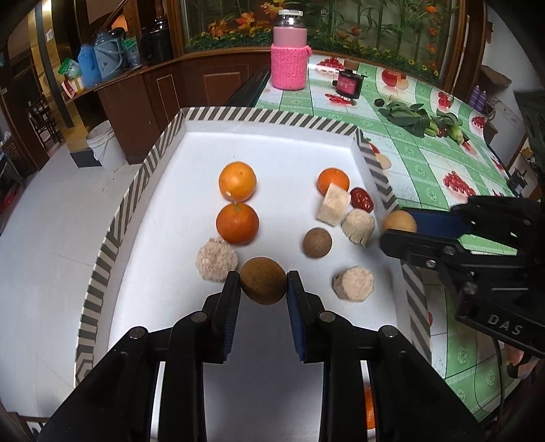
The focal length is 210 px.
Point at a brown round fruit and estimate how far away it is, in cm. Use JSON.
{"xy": [264, 281], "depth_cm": 10.9}
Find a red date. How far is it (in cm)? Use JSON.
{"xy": [360, 198], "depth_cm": 18.2}
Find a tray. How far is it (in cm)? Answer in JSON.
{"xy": [146, 281], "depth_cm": 13.8}
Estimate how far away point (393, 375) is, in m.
0.042
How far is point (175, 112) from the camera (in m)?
1.185
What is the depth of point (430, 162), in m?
0.253
